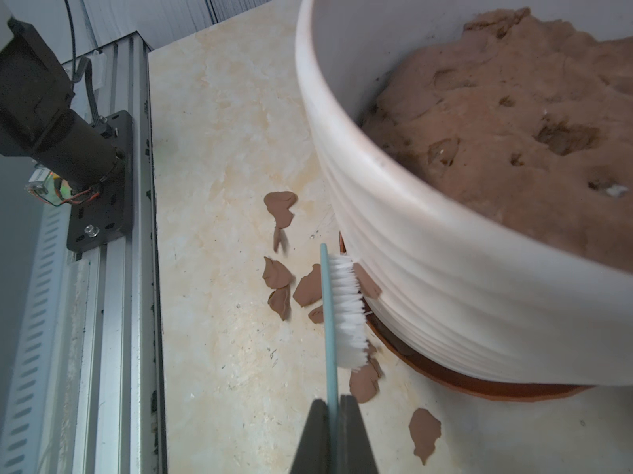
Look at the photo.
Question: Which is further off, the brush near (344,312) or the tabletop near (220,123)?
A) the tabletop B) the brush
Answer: A

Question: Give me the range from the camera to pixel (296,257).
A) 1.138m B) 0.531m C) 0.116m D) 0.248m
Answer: D

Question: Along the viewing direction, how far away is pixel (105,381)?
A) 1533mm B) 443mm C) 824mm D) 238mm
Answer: D

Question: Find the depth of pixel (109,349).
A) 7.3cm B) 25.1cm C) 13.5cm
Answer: B

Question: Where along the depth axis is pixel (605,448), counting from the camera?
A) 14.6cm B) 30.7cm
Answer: A

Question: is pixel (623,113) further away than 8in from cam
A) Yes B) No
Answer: B

